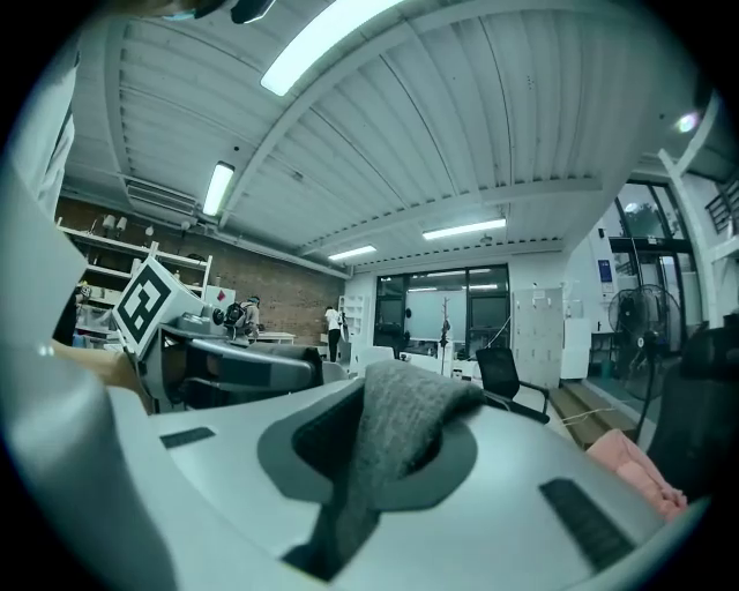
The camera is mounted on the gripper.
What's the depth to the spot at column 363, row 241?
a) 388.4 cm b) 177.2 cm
a)
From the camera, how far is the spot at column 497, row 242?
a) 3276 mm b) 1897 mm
a)
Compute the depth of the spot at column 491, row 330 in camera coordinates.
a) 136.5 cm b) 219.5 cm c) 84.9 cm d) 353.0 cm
d)
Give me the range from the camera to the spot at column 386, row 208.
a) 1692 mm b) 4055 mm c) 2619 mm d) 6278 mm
c)
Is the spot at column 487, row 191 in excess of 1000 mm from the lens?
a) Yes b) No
a)
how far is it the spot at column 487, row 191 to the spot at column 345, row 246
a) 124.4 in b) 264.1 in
a)
